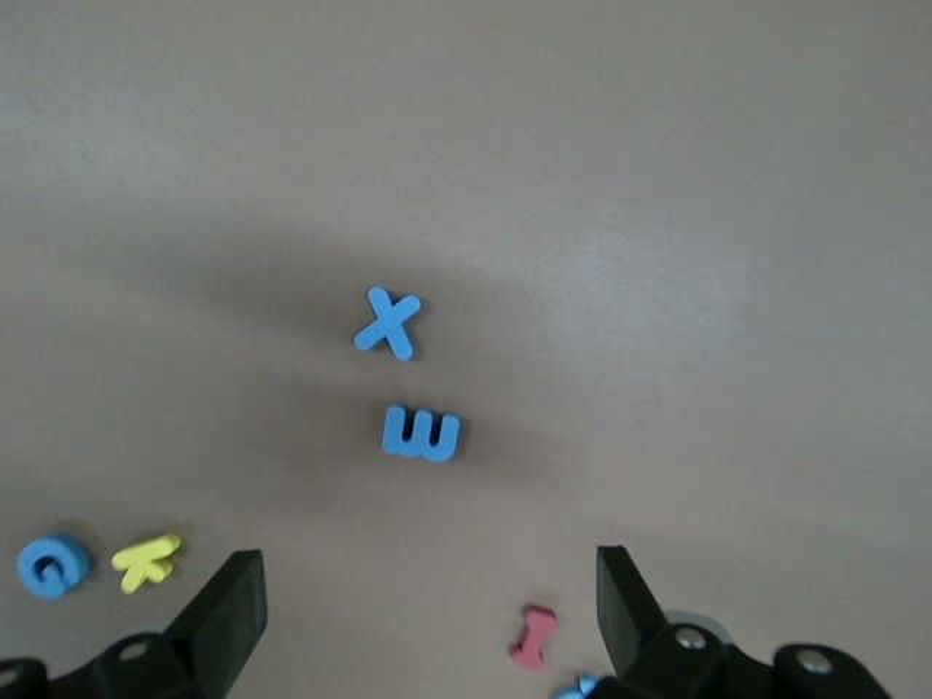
> How should I move — left/right, up/down — so the gripper aims at the yellow letter at column 147, row 561 (meters)? Roughly is fine. Answer in JSON. Count left and up as positive.
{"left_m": 0.16, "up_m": -0.06}
> How should I move — left/right, up/down — so the gripper aims at the red letter at column 535, row 635 (meters)? Roughly is fine. Answer in JSON. Use signs: + is left and up.
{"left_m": -0.05, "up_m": -0.10}
> How far is the red letter at column 535, row 635 beyond where the jaws currently end, along the gripper axis (meters)? Roughly is fine. Answer in JSON.
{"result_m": 0.12}
